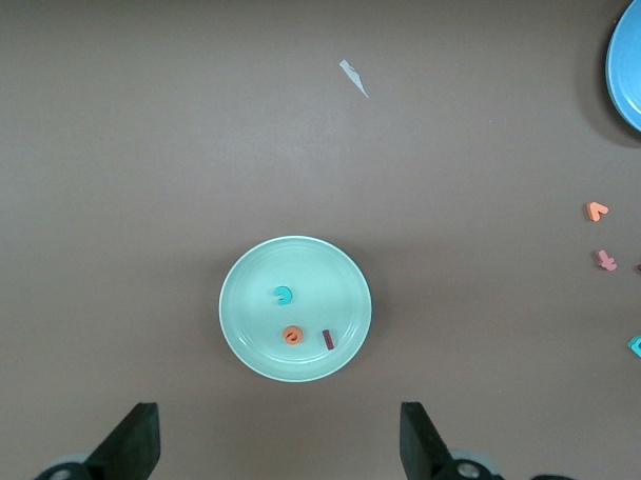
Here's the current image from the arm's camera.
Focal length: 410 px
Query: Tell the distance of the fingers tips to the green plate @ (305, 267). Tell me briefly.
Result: approx 37.5 centimeters
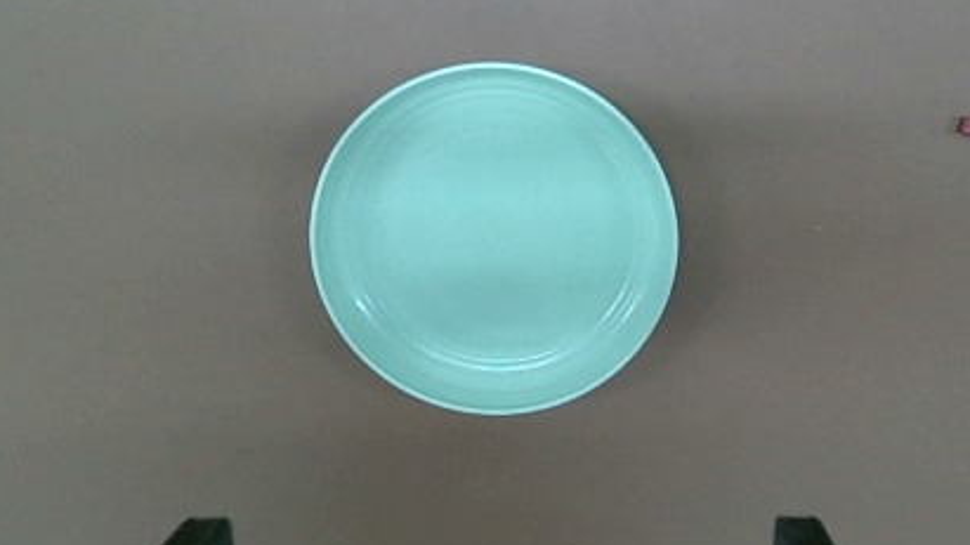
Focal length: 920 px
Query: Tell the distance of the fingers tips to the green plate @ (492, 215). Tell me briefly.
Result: approx 34.5 centimeters
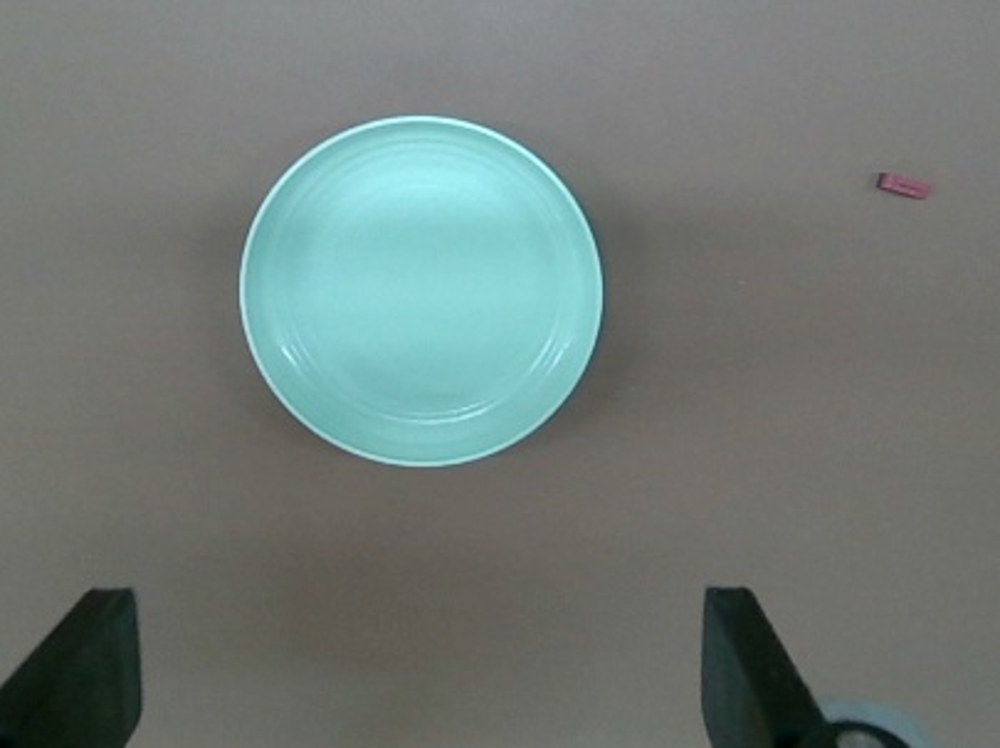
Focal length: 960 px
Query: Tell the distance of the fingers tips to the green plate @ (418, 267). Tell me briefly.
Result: approx 37.6 centimeters
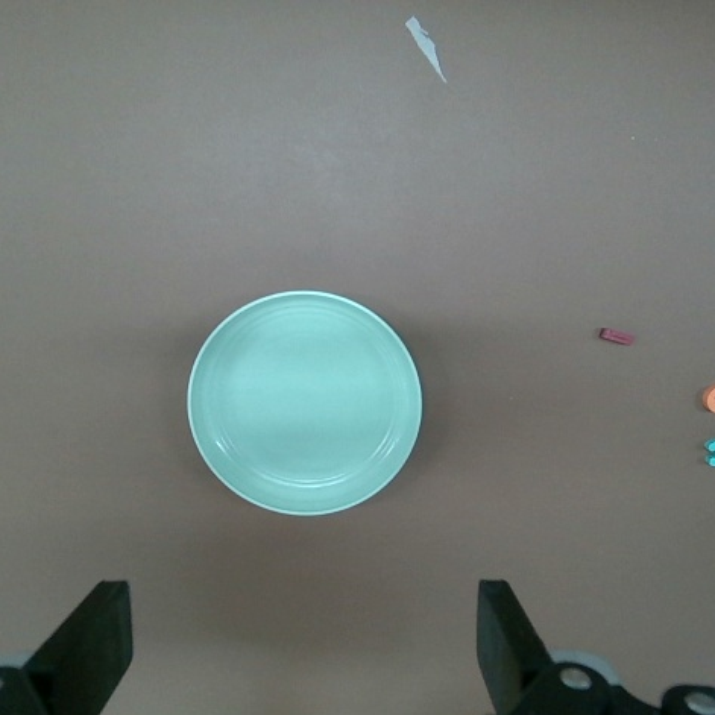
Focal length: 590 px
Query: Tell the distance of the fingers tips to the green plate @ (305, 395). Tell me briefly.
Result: approx 35.0 centimeters
